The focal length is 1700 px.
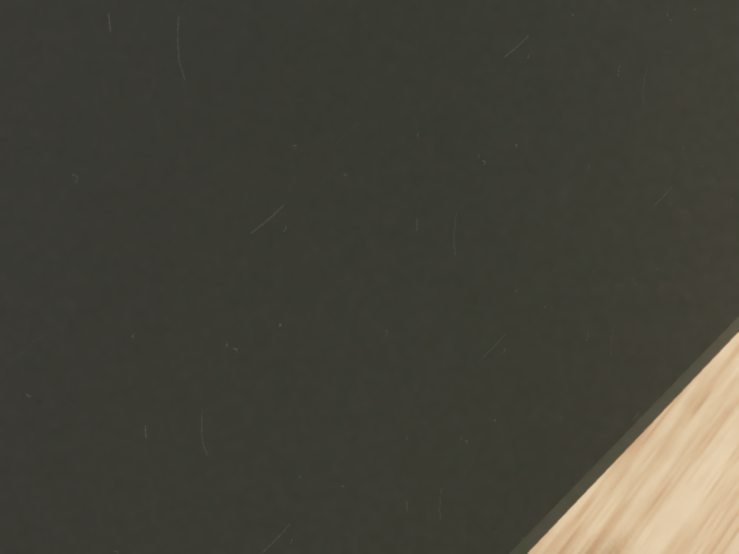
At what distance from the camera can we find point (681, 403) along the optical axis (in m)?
0.779

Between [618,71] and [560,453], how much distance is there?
14.0cm

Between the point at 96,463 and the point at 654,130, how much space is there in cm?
23.9

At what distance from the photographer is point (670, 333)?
602 millimetres

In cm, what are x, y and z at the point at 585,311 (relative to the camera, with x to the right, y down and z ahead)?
(6.7, 1.1, 52.9)

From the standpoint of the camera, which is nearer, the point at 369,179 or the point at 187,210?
the point at 187,210

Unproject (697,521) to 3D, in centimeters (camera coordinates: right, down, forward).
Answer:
(13.9, 10.4, 71.9)

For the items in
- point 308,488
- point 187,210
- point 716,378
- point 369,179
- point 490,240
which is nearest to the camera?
point 187,210

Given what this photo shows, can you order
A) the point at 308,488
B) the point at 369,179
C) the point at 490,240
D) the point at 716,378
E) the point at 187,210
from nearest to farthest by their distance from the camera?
the point at 187,210, the point at 369,179, the point at 308,488, the point at 490,240, the point at 716,378

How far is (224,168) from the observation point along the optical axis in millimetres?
344

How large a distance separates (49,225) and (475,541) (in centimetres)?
25.6

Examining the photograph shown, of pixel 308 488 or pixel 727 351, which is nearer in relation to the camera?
pixel 308 488

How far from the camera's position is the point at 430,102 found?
0.401 metres

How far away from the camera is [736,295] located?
646 mm

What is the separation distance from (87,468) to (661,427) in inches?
18.21

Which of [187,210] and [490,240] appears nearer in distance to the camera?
[187,210]

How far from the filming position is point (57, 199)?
0.306 meters

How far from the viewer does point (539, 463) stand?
0.548 meters

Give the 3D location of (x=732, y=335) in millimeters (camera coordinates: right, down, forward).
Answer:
(142, 23, 663)

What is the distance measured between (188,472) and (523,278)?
0.463ft

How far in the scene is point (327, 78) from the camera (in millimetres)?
362

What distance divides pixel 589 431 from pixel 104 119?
0.304 meters

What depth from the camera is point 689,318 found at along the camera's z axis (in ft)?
2.009
